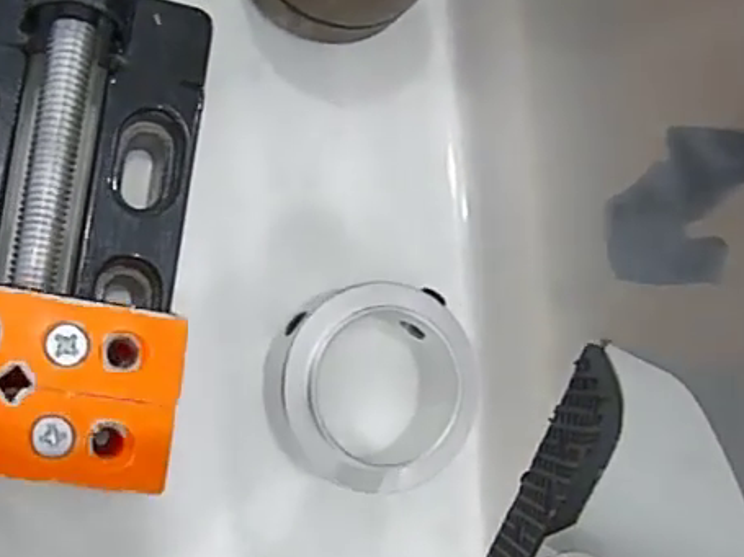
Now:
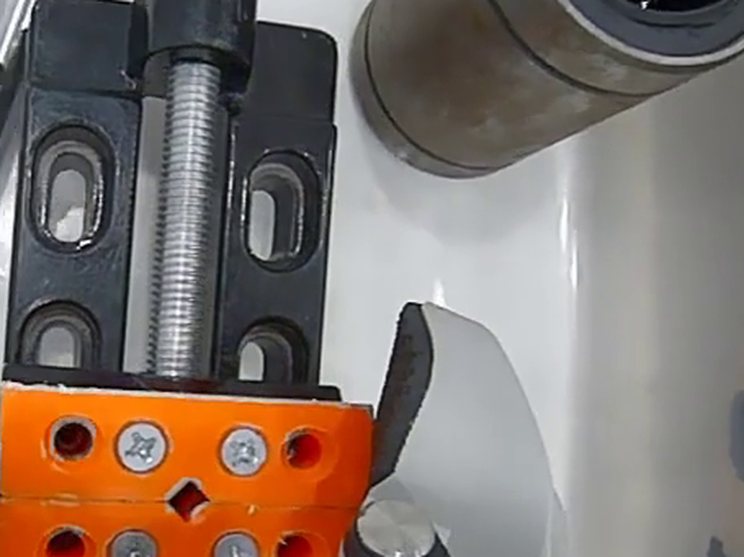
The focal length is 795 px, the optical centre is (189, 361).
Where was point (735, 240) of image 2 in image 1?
[596, 64]
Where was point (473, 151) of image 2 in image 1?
[346, 6]
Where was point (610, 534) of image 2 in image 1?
[521, 366]
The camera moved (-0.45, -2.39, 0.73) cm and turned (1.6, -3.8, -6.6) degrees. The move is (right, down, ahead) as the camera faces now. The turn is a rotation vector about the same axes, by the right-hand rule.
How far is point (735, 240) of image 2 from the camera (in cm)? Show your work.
Same point in image 1: (596, 64)
Lens distortion: too large to triangulate
Depth by eye ≈ 15.1 cm
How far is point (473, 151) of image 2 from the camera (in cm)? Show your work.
Same point in image 1: (346, 6)
Lens distortion: too large to triangulate
Depth by eye ≈ 16.7 cm
